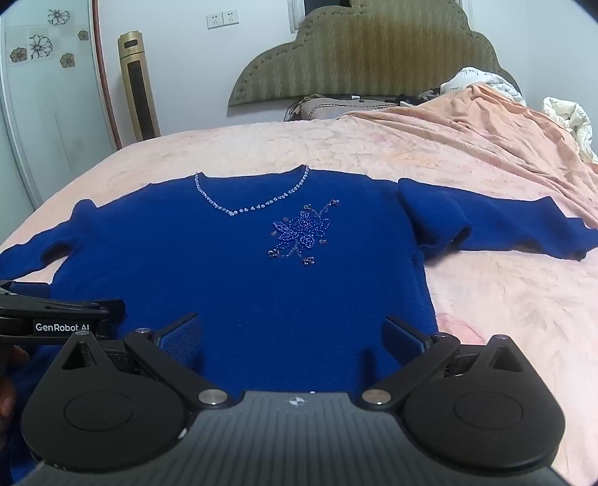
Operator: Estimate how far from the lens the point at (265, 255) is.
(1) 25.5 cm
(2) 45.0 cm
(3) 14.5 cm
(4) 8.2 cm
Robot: (1)
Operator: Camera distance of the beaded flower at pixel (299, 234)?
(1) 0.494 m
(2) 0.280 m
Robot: (2)
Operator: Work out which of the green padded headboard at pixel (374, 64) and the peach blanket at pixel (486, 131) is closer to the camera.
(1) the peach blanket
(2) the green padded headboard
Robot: (1)
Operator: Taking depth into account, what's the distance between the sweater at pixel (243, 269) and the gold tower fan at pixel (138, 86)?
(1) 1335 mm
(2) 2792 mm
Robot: (1)
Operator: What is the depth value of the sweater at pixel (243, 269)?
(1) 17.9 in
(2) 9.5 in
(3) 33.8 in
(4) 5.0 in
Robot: (2)
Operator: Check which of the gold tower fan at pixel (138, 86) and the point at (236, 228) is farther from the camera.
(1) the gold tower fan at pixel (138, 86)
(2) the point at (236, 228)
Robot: (1)
